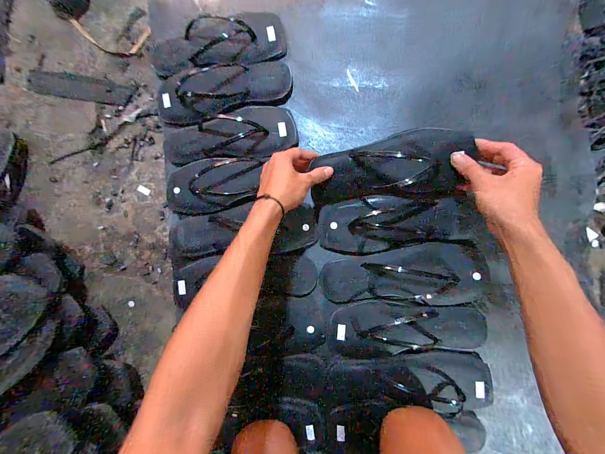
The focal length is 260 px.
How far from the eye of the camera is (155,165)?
506mm

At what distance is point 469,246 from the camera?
1.327 ft

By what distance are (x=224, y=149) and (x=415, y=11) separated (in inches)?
15.71

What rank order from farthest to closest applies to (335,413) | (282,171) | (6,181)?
(6,181)
(335,413)
(282,171)

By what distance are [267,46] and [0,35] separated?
0.545 metres

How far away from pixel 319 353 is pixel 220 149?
0.399 meters

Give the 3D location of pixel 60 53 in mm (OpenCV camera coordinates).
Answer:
(-486, -347, 517)

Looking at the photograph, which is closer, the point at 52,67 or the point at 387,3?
the point at 387,3

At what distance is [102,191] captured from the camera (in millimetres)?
508

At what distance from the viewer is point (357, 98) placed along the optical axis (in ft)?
1.477

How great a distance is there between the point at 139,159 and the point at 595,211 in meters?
0.784

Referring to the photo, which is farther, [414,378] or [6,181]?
[6,181]

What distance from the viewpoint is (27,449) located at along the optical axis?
35.9 centimetres

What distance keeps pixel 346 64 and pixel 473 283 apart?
42.1 centimetres

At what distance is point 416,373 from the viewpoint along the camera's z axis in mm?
403

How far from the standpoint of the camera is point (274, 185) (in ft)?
1.087

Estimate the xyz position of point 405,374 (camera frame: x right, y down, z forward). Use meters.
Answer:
(0.160, 0.231, 0.403)

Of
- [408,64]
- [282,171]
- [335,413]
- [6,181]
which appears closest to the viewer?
[282,171]

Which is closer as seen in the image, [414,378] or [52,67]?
[414,378]

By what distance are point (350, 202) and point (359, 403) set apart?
0.315m

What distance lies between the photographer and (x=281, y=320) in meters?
0.432

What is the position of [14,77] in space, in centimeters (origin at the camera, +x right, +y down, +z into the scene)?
(-58.3, -30.3, 52.1)

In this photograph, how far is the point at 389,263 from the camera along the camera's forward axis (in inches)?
16.93
